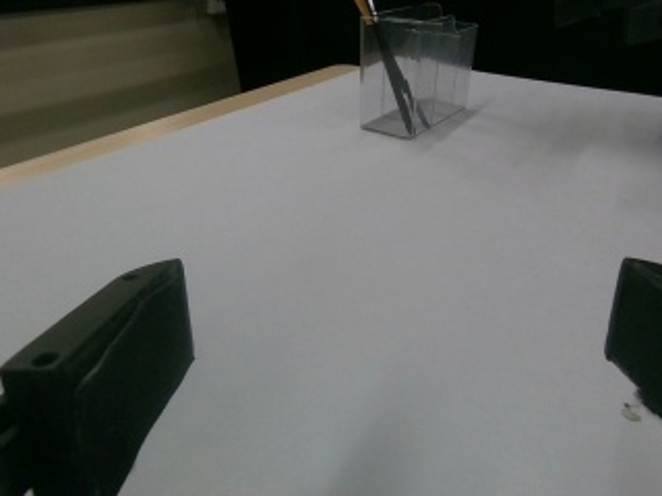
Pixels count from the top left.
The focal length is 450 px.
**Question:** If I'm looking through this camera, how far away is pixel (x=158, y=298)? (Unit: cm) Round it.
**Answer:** Close to 8 centimetres.

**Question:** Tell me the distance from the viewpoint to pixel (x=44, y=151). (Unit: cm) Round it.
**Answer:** I'd estimate 141 centimetres.

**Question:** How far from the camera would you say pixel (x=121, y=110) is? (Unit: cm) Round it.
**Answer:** The camera is 154 centimetres from pixel (x=121, y=110).

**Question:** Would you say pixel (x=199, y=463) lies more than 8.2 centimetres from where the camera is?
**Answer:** yes

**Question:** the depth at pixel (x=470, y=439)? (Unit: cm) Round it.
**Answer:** It's 17 centimetres away.

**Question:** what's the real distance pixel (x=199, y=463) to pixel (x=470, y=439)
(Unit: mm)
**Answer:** Roughly 100 millimetres.

